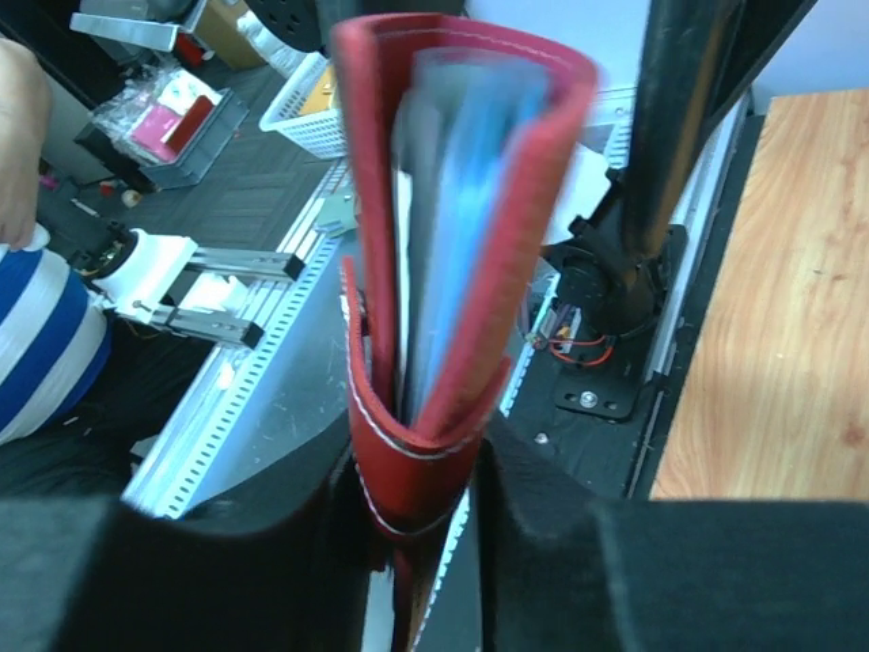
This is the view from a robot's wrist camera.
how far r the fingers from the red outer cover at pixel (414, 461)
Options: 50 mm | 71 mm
71 mm
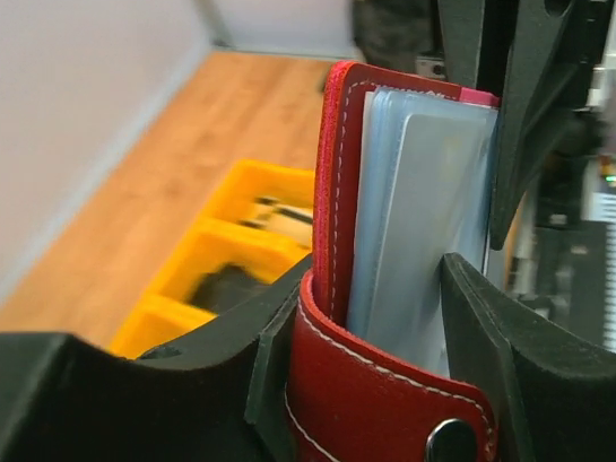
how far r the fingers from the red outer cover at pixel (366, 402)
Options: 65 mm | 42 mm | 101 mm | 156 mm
65 mm
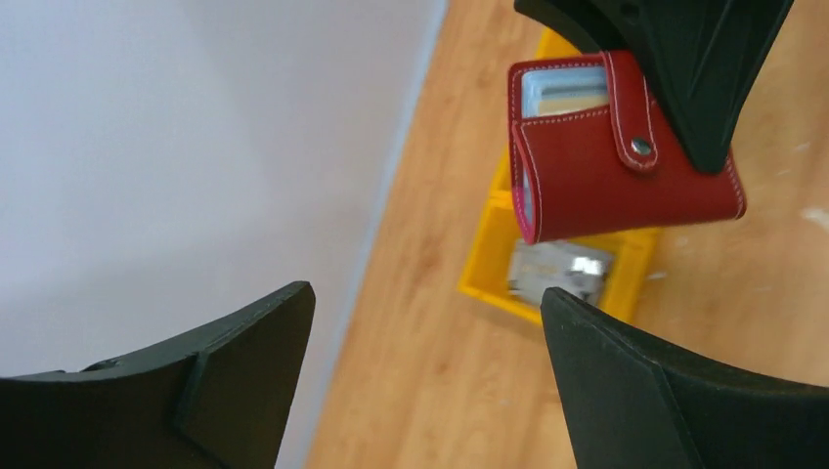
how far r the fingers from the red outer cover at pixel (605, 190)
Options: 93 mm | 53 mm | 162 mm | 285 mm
93 mm
